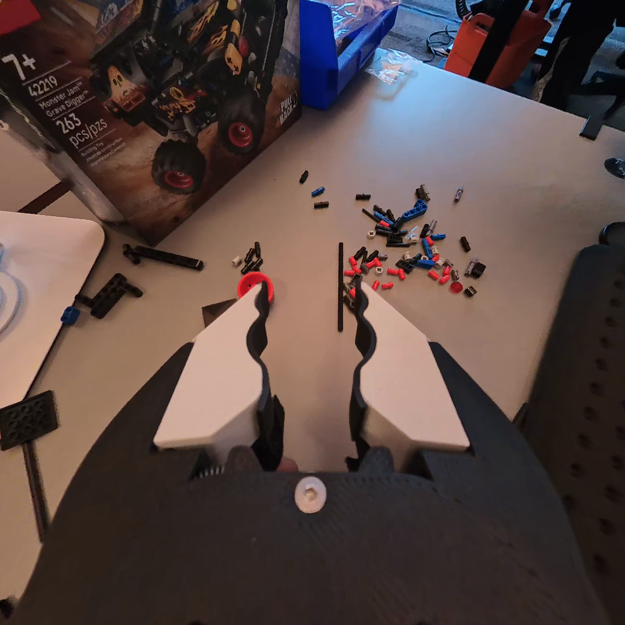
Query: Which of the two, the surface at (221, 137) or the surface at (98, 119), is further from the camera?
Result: The surface at (221, 137)
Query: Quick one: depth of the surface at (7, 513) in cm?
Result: 18.2 cm
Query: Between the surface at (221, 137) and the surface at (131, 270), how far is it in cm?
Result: 16.0 cm
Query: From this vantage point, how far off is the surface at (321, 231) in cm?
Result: 27.9 cm
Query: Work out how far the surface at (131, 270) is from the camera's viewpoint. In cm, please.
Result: 25.8 cm
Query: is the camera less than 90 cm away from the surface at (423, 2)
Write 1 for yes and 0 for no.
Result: 0
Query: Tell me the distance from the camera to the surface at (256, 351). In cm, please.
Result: 10.1 cm
